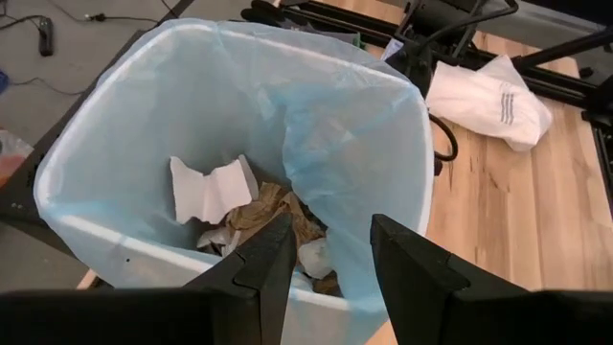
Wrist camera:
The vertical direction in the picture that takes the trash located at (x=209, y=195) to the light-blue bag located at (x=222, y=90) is up.
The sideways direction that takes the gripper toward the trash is left.
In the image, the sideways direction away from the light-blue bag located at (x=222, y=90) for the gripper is right.
